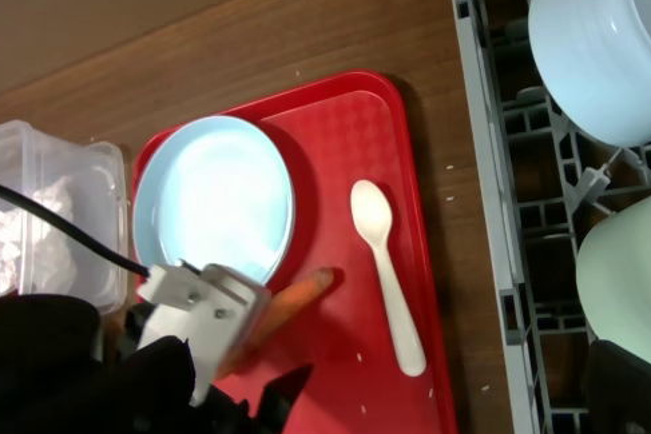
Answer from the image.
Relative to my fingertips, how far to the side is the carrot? Left 6.7 centimetres
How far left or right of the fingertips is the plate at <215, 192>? Left 16.7 centimetres
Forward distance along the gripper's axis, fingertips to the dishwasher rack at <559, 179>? 22.3 centimetres
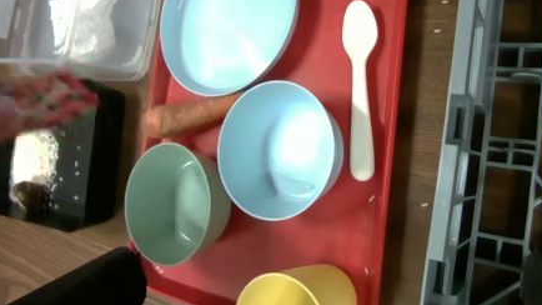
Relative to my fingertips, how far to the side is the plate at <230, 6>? Left 11.3 centimetres
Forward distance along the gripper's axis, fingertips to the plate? 38.3 centimetres
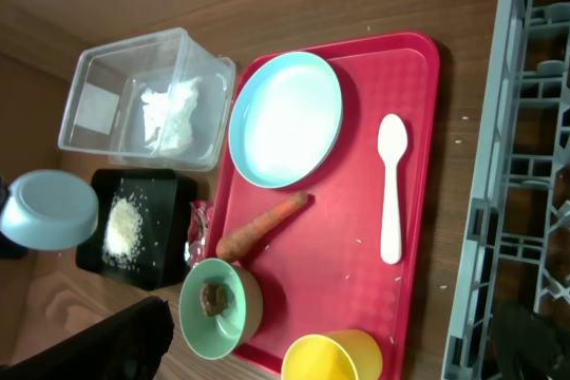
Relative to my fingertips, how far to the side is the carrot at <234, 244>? Left 12.1 centimetres
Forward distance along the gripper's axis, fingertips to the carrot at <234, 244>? 29.1 centimetres
